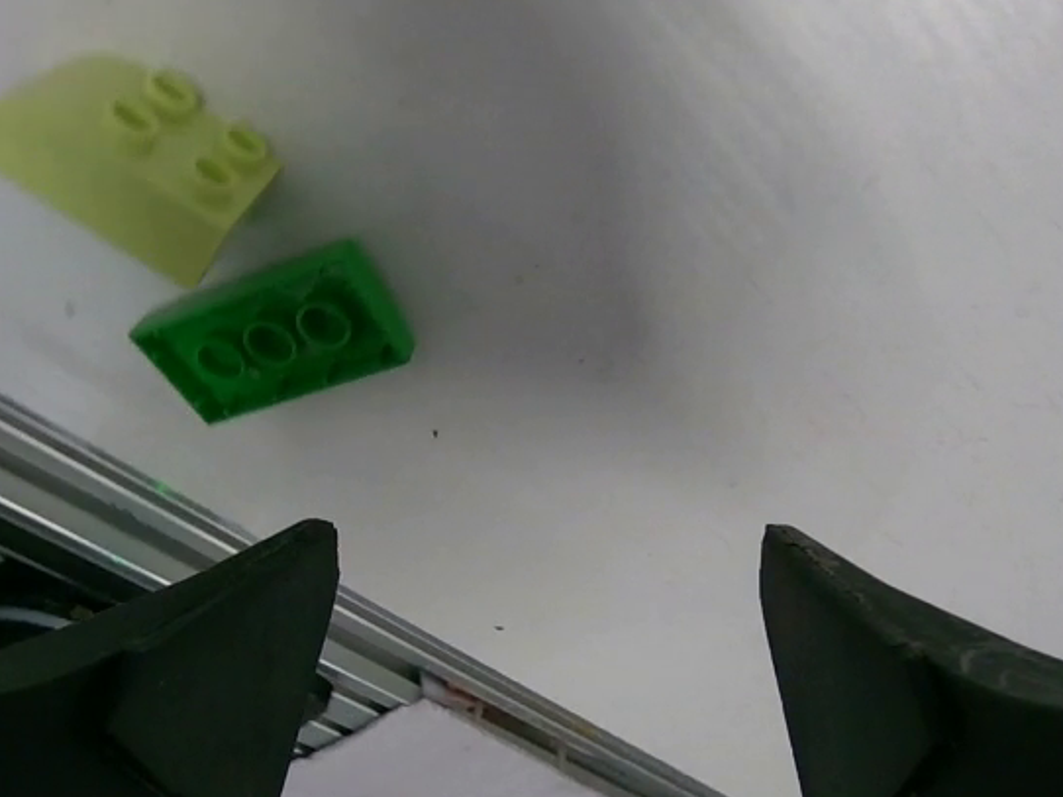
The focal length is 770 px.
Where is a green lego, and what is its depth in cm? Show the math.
Location: (314, 322)
Edges: (249, 275), (293, 397)
Apparent span = sqrt((293 - 249)**2 + (397 - 275)**2) = 130 px
True span ~ 3.3 cm
Depth = focal length * true span / apparent span = 770 * 3.3 / 130 = 19.5 cm
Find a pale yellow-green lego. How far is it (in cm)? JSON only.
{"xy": [112, 140], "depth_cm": 14.0}
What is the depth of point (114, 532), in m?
0.272
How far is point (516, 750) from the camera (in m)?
0.346
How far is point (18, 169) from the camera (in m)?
0.142
